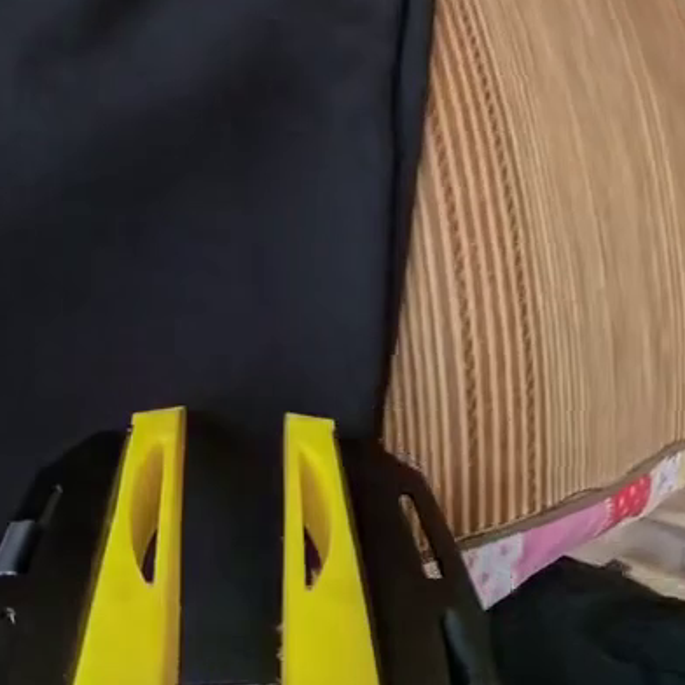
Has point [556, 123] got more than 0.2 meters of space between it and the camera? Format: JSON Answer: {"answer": true}
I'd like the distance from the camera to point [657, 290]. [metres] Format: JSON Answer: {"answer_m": 0.482}
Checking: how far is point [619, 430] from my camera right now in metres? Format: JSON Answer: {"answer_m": 0.407}
